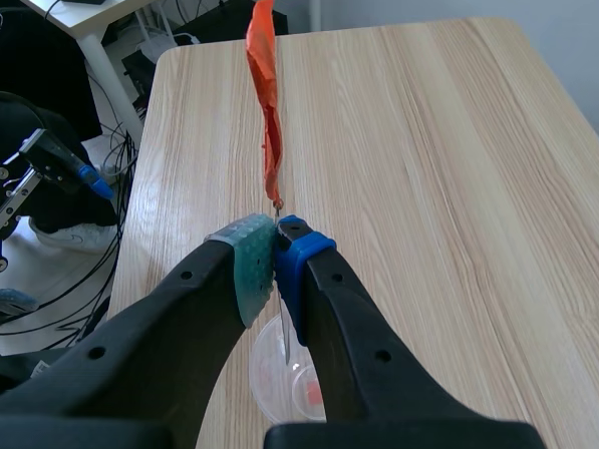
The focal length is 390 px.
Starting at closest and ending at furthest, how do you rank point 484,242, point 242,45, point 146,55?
1. point 484,242
2. point 242,45
3. point 146,55

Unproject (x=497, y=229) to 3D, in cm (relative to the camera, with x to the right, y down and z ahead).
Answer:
(22.1, 0.5, 43.2)

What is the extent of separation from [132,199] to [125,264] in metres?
0.092

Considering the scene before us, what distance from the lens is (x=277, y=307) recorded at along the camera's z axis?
1.299 feet

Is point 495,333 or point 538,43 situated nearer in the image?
point 495,333

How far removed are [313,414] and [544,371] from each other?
0.212m

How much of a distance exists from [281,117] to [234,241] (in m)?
0.479

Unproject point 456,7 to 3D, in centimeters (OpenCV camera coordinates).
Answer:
(41.5, -57.7, 101.5)

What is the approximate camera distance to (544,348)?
1.171 ft

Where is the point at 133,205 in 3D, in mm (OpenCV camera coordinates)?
(-204, -23, 490)

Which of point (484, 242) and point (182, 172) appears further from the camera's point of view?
point (182, 172)

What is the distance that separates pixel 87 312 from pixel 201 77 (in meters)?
0.905

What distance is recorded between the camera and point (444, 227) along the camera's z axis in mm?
438

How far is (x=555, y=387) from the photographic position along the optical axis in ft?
1.109

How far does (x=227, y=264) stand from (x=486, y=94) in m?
0.574

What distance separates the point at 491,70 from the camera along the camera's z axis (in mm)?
584

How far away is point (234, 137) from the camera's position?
1.779 feet

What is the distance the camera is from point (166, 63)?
2.142ft

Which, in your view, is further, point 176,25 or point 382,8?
point 176,25

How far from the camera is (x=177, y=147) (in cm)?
54.0

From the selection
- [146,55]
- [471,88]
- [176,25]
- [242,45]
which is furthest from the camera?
[176,25]

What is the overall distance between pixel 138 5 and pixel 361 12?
2.500 ft

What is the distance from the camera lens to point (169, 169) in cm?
51.8
